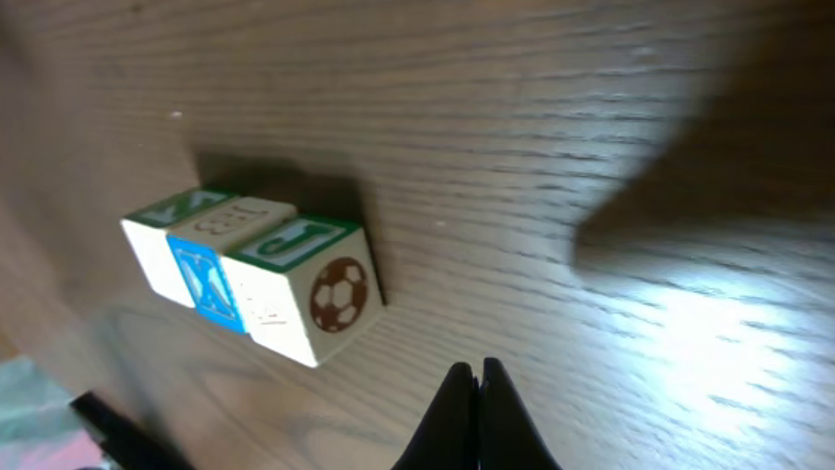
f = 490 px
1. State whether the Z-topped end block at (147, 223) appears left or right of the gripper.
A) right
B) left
B
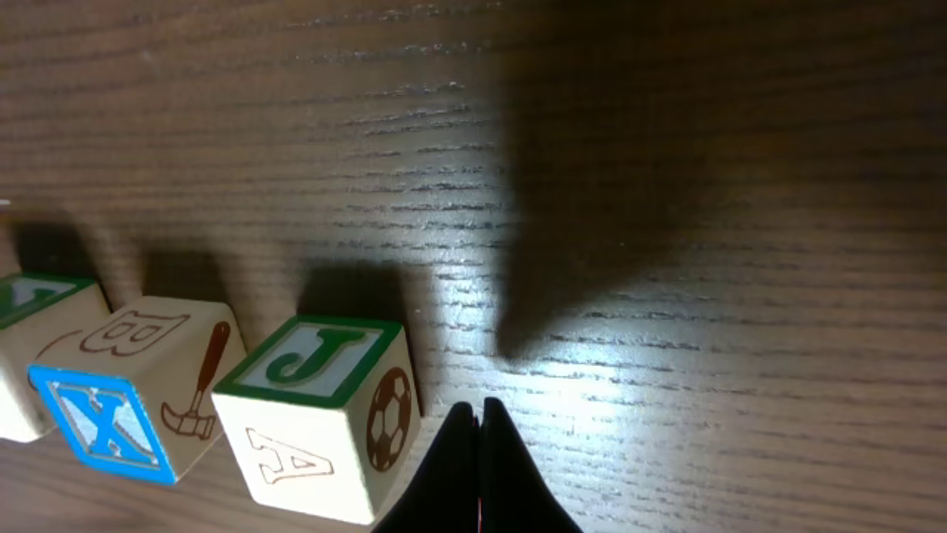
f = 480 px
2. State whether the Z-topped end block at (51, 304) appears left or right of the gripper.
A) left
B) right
A
